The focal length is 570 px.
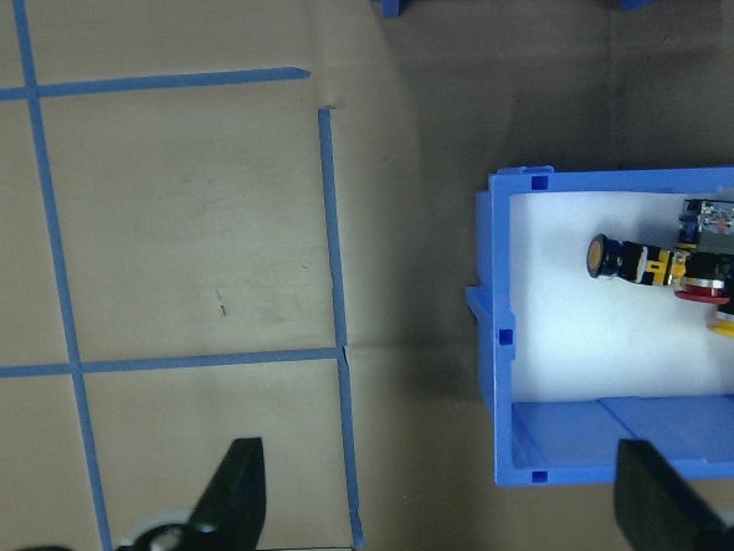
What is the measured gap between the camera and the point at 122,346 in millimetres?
492

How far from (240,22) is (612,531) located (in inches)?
21.03

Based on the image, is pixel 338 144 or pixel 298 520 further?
pixel 298 520

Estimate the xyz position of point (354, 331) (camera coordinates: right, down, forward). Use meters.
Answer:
(-0.010, 0.047, 0.482)

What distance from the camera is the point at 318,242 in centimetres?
46.8

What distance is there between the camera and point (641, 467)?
12.4 centimetres

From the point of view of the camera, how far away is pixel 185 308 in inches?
19.01

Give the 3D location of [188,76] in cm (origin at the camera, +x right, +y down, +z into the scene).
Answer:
(-13.9, -15.5, 44.8)

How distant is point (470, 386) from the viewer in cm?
48.7

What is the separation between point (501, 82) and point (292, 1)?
0.559 feet

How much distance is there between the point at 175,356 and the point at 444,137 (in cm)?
28.8

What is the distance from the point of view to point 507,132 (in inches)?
17.56

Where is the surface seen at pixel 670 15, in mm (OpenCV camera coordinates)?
(229, -197, 425)

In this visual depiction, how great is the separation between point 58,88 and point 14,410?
0.906ft

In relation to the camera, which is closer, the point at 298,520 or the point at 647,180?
the point at 647,180

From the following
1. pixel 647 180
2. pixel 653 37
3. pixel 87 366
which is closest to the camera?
pixel 647 180

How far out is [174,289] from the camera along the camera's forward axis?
0.480 meters

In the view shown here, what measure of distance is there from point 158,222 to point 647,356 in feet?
1.373

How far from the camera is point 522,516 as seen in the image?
1.678 ft

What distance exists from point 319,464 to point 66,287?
26.1cm

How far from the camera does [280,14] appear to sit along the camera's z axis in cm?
43.6

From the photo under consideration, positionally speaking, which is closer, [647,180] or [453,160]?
[647,180]

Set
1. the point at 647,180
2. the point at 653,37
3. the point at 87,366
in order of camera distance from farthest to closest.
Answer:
the point at 87,366 → the point at 653,37 → the point at 647,180
